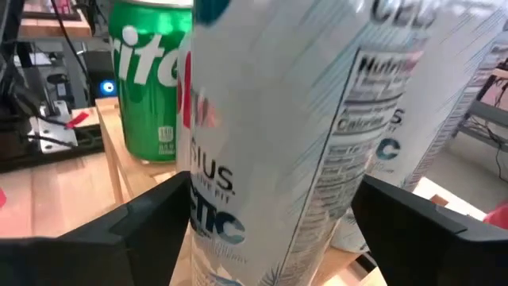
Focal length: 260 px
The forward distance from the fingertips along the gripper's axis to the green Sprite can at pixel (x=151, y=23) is 7.5 cm.
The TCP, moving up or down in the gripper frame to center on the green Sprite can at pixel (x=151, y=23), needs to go 6.7 cm up.
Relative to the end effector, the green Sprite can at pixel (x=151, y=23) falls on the left.
